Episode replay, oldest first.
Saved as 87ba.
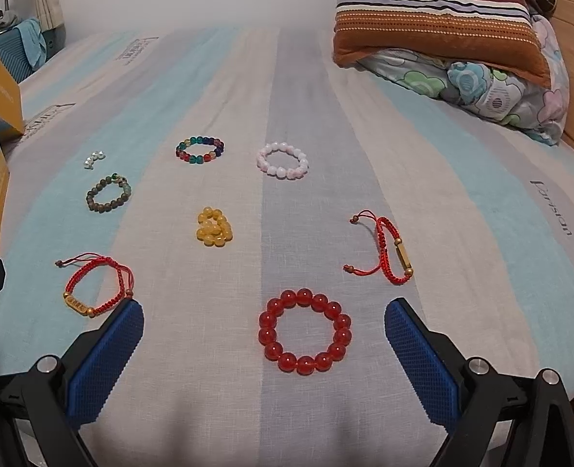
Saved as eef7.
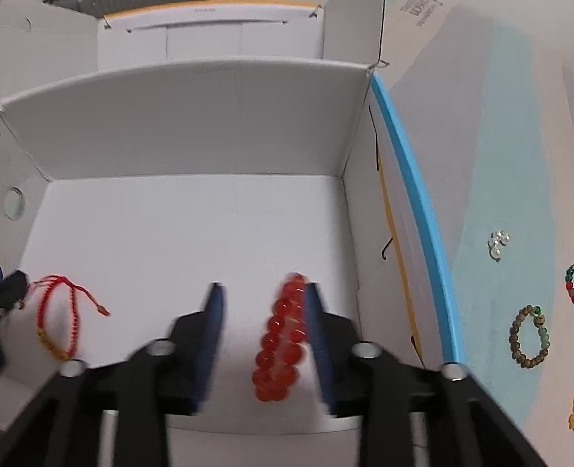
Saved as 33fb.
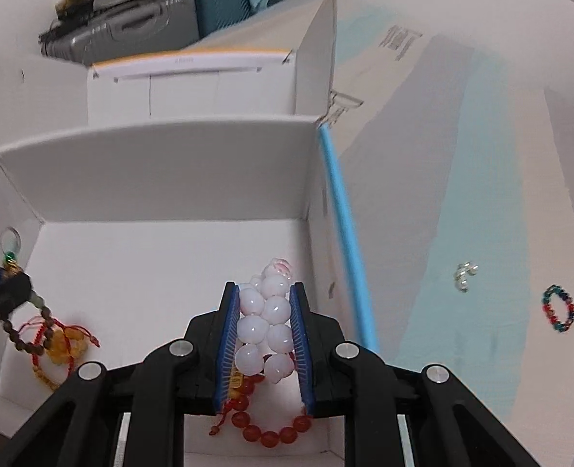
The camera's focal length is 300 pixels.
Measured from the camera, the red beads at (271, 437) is 186 millimeters away.
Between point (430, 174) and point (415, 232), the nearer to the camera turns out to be point (415, 232).
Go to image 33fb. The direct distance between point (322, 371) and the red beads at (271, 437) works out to 164 millimeters.
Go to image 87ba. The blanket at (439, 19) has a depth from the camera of 573 millimeters.
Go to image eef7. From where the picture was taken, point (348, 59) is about 247 millimeters away.
